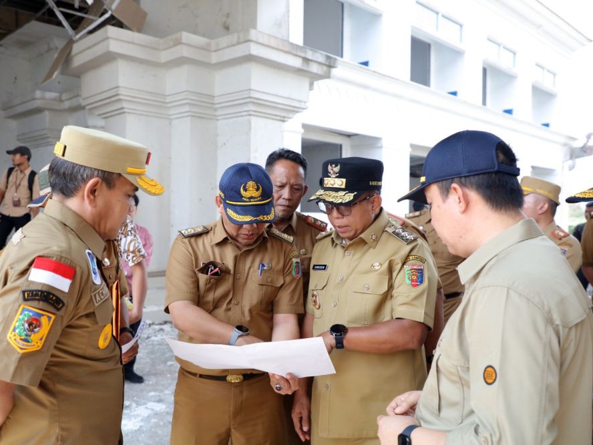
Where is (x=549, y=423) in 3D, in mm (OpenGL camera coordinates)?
(487, -387, -885)

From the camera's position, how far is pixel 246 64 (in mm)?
4915

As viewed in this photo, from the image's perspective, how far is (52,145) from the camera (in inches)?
296

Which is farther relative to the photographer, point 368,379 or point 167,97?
point 167,97

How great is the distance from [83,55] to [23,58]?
4226 millimetres

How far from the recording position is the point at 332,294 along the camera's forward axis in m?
1.92

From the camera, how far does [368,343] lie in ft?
5.50

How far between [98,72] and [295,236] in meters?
3.99

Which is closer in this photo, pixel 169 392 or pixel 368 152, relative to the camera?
pixel 169 392

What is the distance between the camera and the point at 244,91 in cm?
492

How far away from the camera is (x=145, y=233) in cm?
397

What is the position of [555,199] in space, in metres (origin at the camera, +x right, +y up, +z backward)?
(2.07, 0.18, -3.67)

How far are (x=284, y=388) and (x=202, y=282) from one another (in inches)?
21.7

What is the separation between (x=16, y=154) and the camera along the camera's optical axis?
5.69 metres

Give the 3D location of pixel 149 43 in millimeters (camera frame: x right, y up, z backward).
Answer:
(-1616, 1961, -5065)

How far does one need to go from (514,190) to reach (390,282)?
2.68ft

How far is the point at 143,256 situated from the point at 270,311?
5.50 feet

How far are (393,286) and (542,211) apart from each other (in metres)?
2.47

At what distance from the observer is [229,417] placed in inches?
74.6

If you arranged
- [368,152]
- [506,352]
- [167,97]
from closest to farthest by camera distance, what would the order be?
[506,352]
[167,97]
[368,152]

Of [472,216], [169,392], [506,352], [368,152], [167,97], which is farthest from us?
[368,152]

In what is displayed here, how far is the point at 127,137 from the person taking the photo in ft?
16.6

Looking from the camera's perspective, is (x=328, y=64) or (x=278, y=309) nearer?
(x=278, y=309)
